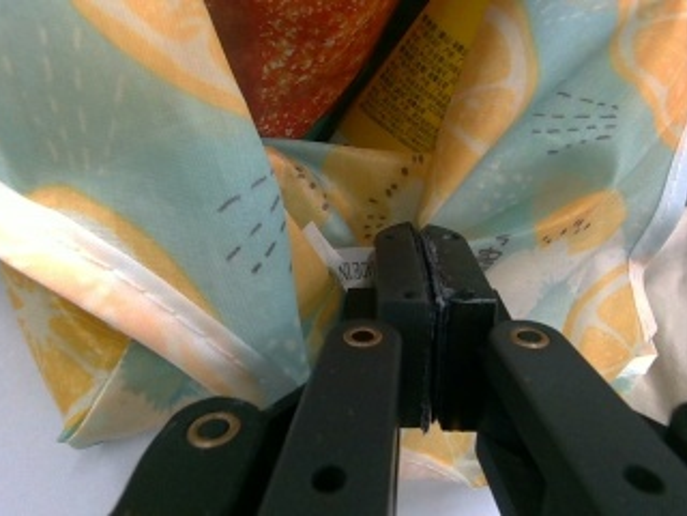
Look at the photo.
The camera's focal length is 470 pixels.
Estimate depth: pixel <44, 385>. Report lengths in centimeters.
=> 10.9
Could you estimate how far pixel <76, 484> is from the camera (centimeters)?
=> 10.5
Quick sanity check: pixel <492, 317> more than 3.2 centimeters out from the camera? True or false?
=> true
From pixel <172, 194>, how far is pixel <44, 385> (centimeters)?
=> 7.0
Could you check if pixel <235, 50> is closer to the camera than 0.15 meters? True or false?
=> true
